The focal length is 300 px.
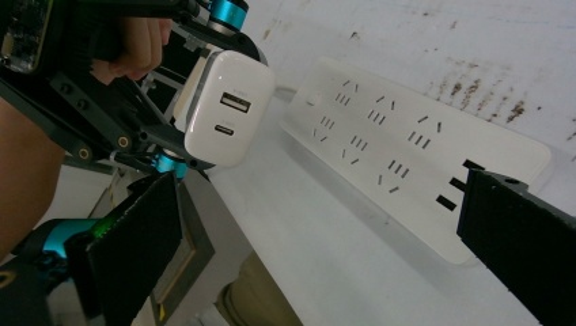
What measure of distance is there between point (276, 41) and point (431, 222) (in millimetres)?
327

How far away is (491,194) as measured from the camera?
8.3 cm

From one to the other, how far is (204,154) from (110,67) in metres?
0.11

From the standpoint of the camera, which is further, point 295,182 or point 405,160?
point 295,182

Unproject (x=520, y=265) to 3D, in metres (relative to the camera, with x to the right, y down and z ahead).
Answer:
(0.058, 0.026, 0.073)

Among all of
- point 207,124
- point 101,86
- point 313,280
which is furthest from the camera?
point 313,280

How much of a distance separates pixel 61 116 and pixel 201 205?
1924mm

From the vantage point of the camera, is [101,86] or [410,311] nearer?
[101,86]

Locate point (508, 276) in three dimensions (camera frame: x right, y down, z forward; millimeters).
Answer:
(58, 30, 77)

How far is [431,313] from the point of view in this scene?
0.20 metres

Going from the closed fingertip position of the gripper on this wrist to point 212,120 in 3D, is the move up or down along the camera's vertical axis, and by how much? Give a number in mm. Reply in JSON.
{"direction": "up", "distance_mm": 24}

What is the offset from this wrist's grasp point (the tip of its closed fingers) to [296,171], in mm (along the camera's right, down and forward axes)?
(1, 4, 212)

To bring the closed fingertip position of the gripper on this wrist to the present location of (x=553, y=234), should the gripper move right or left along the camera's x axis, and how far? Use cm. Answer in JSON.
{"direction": "right", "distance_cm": 5.0}

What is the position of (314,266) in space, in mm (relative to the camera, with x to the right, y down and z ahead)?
(25, 98, 276)

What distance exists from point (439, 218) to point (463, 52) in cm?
14.1

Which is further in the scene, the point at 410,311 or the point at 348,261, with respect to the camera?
the point at 348,261

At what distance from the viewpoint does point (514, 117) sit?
202mm

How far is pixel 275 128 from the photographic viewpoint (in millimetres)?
369

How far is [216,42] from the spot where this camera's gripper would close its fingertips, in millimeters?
75

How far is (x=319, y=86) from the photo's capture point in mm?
294

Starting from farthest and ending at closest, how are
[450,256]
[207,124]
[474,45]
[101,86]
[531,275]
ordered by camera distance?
[474,45] → [450,256] → [101,86] → [207,124] → [531,275]

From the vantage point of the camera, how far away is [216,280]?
5.464 feet

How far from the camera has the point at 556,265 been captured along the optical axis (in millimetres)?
64

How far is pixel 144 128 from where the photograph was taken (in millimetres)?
140

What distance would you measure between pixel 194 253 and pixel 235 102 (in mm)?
1936

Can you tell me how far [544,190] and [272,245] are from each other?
9.21 inches

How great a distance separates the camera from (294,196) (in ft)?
1.04
